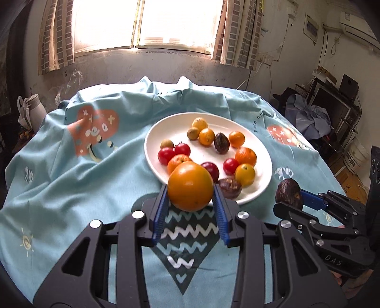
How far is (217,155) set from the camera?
0.979 feet

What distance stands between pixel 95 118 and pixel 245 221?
317mm

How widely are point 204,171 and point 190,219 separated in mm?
112

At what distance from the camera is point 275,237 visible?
0.060m

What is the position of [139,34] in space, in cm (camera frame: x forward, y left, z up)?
(66.8, 31.9, 74.0)

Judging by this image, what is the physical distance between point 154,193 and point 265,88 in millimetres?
1321

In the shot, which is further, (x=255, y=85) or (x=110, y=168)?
(x=255, y=85)

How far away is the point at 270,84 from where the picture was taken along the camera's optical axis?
1.097 metres

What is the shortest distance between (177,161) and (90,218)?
0.163m

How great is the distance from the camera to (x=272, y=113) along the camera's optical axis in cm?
50.5

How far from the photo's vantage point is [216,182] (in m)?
0.224

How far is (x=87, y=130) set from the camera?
0.251 metres

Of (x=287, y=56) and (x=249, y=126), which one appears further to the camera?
(x=287, y=56)

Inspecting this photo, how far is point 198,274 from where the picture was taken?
137mm

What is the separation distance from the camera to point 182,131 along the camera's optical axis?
1.110ft

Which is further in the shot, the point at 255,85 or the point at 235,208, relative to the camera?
the point at 255,85

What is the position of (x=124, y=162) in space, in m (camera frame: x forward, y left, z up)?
(0.247, 0.119, -0.022)
